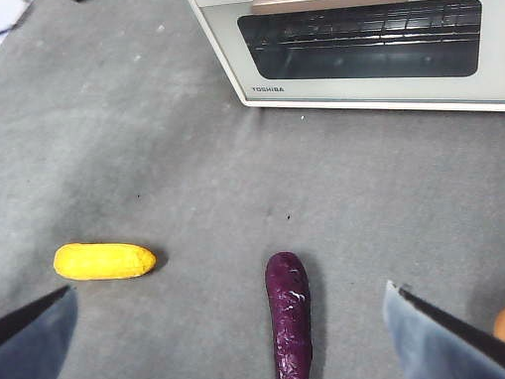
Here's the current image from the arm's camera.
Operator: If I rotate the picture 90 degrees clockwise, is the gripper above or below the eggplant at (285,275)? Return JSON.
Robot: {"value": "above"}
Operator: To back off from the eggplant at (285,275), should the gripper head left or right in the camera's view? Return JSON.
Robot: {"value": "left"}
